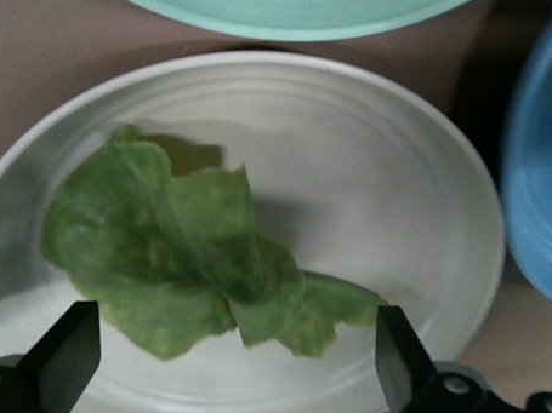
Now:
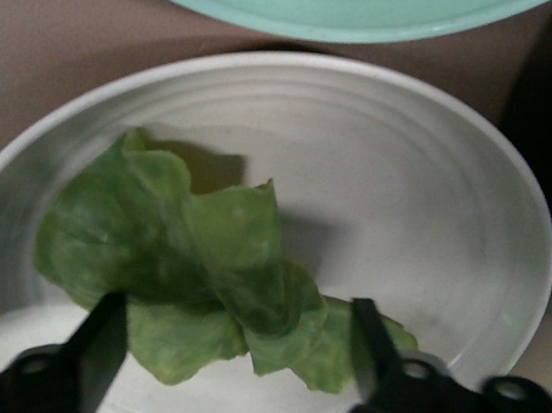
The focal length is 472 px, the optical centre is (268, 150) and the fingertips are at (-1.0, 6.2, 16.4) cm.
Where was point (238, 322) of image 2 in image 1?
[223, 297]
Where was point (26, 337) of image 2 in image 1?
[35, 316]
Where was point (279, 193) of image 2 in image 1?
[255, 176]
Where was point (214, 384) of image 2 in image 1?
[207, 359]
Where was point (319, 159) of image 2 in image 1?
[291, 145]
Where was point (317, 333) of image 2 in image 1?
[298, 305]
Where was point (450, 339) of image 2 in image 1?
[422, 307]
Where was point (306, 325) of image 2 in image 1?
[287, 298]
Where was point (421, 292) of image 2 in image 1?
[393, 265]
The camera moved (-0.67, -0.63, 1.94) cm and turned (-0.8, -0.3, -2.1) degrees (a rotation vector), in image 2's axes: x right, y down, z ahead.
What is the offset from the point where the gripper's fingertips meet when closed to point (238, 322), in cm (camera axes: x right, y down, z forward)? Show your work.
Match in image 1: (223, 297)
Lens distortion: small
Corrected for the turn = (223, 297) rotated by (0.8, 0.3, 2.1) degrees = (220, 288)
Shift in y = 288 - 322 = -34 px
Pixels from centre = 288 - 150 = 138 px
Depth = (focal length × move down - pixels from centre × move ahead) / shift = (472 × (-0.63) - 138 × 1.94) / (-34) = (-297.36 - 267.72) / (-34) = -565.08 / (-34) = 16.6 cm
Right of the camera = (x - centre x) × depth / focal length = (238 - 268) × 16.6 / 472 = -1.1 cm
Down from the camera = (y - centre y) × depth / focal length = (322 - 150) × 16.6 / 472 = 6.0 cm
Offset = (right, down, depth) - fingertips = (-1.1, 6.0, 16.6) - (-1.0, 6.2, 16.4) = (-0.1, -0.2, 0.2) cm
Between the fingers? yes
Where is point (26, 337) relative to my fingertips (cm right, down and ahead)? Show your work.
Match in image 1: (35, 316)
Lens distortion: small
Corrected for the turn = (35, 316) rotated by (0.8, 0.3, 2.1) degrees = (33, 300)
Shift in y = 300 - 337 = -37 px
Pixels from centre = 300 - 150 = 150 px
Depth = (focal length × move down - pixels from centre × move ahead) / shift = (472 × (-0.63) - 150 × 1.94) / (-37) = (-297.36 - 291) / (-37) = -588.36 / (-37) = 15.9 cm
Right of the camera ≈ -8.3 cm
Down from the camera ≈ 6.4 cm
Offset = (right, down, depth) - fingertips = (-8.3, 6.4, 15.9) - (-1.0, 6.2, 16.4) = (-7.3, 0.2, -0.5) cm
Between the fingers? no
